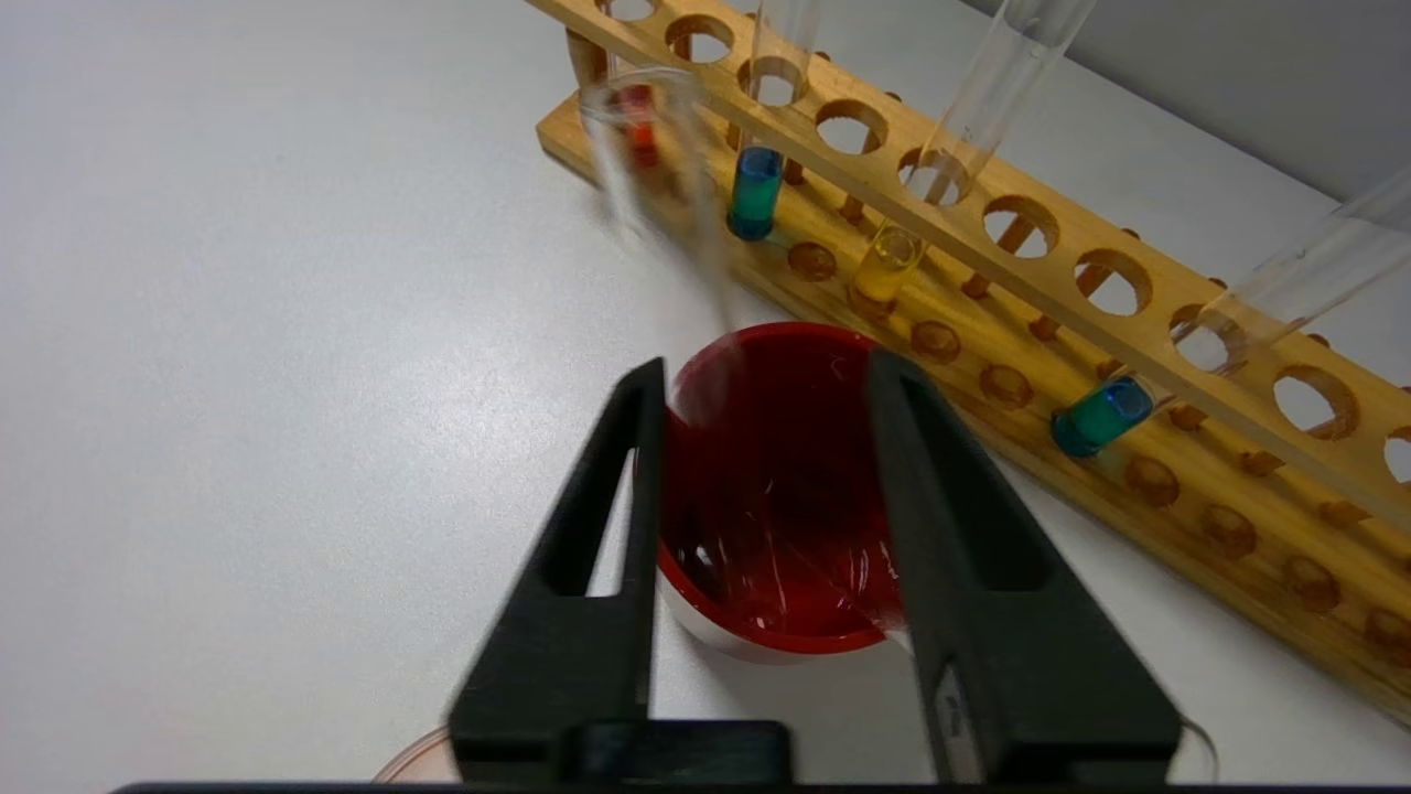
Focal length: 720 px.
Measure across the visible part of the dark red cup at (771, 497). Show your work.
True size ~ 7.9 cm
Edge pixels: (754, 327), (788, 651)
Size in pixels = sqrt((788 - 754)**2 + (651 - 327)**2) = 326 px
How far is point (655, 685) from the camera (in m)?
0.231
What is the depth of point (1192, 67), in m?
0.339
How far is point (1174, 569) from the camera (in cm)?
25.8
